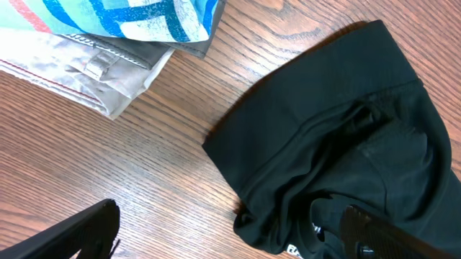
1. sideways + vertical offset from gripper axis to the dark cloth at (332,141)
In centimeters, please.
9.2 cm right and 3.1 cm down
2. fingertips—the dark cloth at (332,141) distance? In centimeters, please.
15.1 cm
